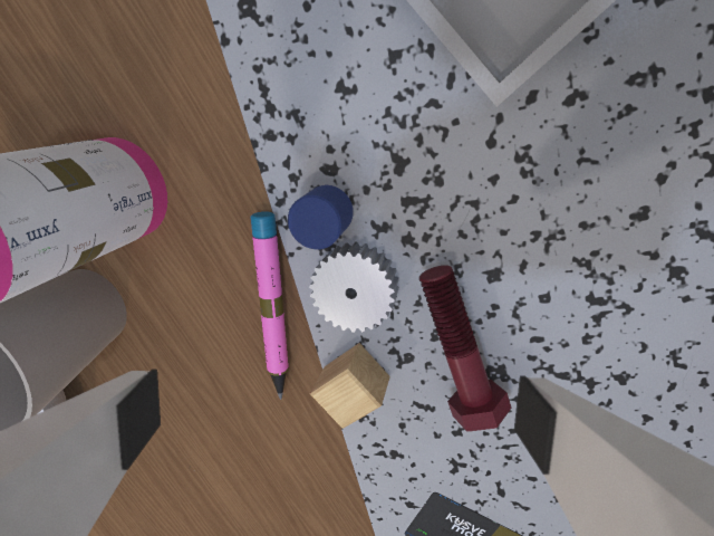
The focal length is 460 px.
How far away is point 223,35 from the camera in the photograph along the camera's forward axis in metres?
0.248

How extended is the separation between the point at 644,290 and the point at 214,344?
0.901ft

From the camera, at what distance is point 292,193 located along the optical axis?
0.895 feet

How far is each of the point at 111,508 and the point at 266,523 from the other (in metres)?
0.164

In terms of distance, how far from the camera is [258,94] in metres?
0.256

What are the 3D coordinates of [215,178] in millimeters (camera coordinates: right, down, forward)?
(-87, -56, 284)

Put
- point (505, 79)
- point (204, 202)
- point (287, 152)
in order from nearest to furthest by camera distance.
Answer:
1. point (505, 79)
2. point (287, 152)
3. point (204, 202)

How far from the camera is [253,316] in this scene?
0.315 metres

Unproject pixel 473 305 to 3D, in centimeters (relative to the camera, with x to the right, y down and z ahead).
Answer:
(6.9, 2.2, 27.2)

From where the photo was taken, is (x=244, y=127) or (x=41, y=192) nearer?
(x=41, y=192)

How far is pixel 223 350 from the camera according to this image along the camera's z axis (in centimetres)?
33.3

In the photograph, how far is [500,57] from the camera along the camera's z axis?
0.718 ft

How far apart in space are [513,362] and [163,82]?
26.7cm

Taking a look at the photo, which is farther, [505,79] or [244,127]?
[244,127]

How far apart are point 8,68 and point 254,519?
381 mm

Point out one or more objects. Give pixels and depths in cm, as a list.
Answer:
- block (350, 386): 27.3 cm
- bolt (462, 354): 25.8 cm
- gear (359, 276): 26.2 cm
- marker (270, 296): 28.6 cm
- cup (54, 338): 27.4 cm
- cylinder (320, 217): 24.3 cm

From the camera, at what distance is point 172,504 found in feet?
1.354

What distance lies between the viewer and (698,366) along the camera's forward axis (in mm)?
253
